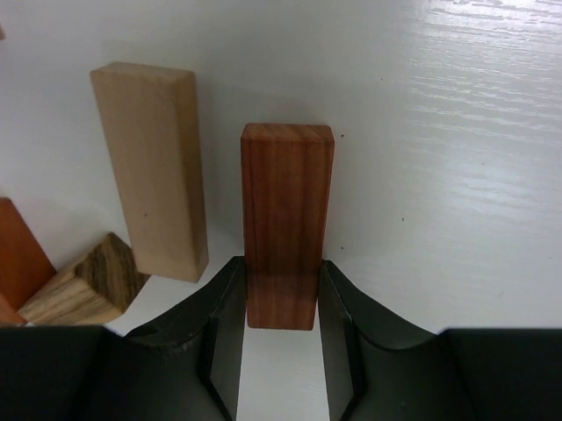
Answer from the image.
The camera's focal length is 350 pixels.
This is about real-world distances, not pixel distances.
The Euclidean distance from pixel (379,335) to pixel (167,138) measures 91 mm.
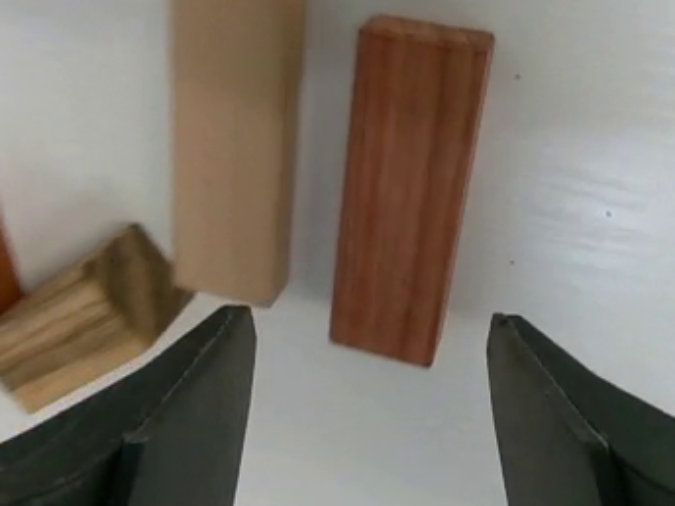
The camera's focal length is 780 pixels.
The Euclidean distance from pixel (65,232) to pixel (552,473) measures 190 mm.
